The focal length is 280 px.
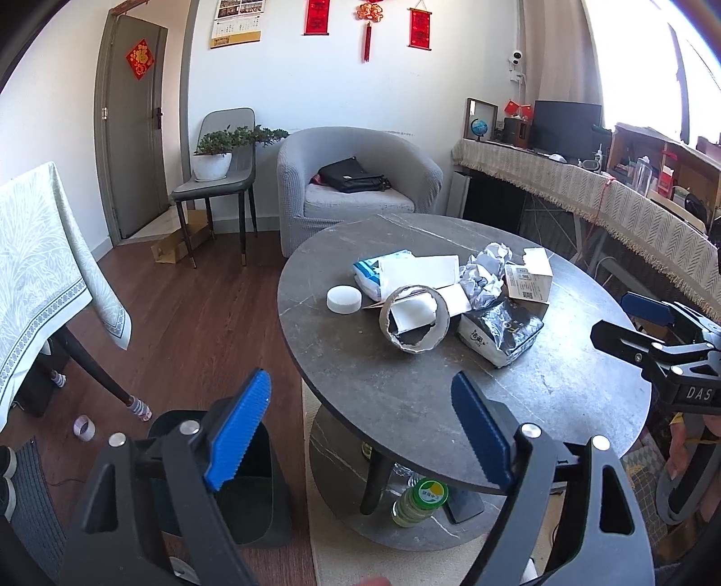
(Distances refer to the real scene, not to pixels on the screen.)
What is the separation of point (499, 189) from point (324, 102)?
1.17 m

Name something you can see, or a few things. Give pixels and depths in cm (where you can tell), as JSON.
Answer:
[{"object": "potted plant", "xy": [216, 155], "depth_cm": 108.1}, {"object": "black tissue pack", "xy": [500, 331], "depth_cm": 19.7}, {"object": "grey armchair", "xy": [358, 204], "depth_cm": 108.8}, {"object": "covered sideboard", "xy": [586, 189]}, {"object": "cardboard tape ring", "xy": [415, 319]}, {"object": "white round lid", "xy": [344, 298], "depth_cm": 24.1}]

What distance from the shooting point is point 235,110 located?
121.4cm

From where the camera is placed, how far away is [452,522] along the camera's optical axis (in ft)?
1.18

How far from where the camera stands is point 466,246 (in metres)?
0.39

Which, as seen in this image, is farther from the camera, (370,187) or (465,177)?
(465,177)

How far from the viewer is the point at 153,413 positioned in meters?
0.60

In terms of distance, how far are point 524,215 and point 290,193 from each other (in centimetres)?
147.5

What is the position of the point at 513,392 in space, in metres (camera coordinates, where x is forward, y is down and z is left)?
(0.172, 0.069, -0.114)

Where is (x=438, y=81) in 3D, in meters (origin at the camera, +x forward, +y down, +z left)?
(1.271, -1.344, -0.500)

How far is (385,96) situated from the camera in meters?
1.32

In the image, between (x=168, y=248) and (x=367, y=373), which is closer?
(x=367, y=373)

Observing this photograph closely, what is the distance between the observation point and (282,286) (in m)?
0.27

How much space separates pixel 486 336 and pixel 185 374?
0.88 metres

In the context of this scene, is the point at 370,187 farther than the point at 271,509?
Yes

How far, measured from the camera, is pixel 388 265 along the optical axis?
0.681ft

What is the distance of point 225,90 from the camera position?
3.774 feet

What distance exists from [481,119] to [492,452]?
1.97 meters
